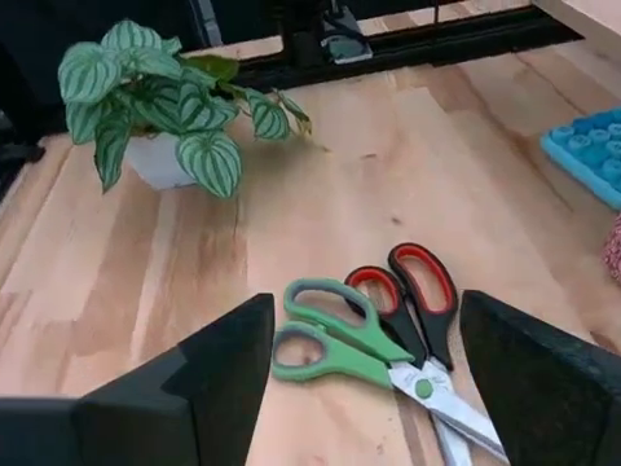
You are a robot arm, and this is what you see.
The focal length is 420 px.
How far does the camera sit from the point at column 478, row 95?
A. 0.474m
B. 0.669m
A
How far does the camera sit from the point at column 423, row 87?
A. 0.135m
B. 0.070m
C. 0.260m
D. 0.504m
D
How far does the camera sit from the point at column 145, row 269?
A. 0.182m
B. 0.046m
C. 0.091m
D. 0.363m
D
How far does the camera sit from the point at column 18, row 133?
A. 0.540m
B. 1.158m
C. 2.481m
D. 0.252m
A
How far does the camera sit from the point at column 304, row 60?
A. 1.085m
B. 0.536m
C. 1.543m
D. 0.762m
B
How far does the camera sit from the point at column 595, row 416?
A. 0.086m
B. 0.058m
B
